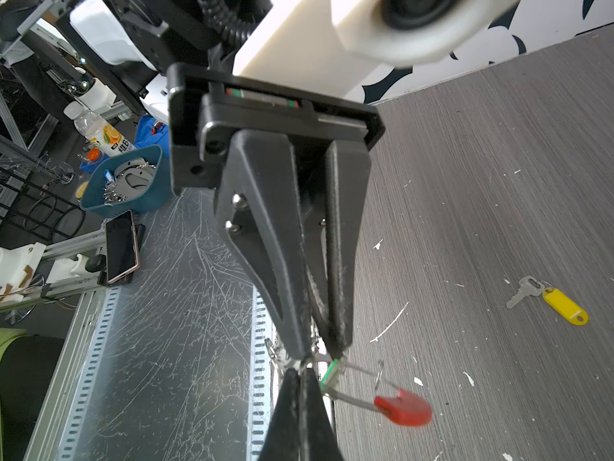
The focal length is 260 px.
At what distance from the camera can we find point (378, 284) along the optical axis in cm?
41.3

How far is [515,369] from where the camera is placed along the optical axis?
321 mm

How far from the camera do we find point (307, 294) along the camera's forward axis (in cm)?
9.8

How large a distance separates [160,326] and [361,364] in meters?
0.38

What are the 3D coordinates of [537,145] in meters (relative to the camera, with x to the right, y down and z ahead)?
(0.376, -0.130, 0.437)

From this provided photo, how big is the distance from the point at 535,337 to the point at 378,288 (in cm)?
19.4

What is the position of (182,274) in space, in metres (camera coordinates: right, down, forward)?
(-0.263, 0.086, 0.532)

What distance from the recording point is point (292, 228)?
0.10 m

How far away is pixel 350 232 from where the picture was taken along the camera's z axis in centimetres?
10.8

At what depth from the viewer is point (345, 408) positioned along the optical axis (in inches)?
13.84

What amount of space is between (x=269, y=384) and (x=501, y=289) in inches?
14.06

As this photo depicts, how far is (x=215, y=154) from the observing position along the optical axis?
98 mm

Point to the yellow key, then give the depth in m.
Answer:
(564, 306), 0.331 m

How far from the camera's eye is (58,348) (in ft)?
2.01

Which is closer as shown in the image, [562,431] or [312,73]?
[312,73]

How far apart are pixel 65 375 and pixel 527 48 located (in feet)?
3.84

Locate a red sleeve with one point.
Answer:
(401,407)

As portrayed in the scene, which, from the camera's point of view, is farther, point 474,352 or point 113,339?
point 113,339
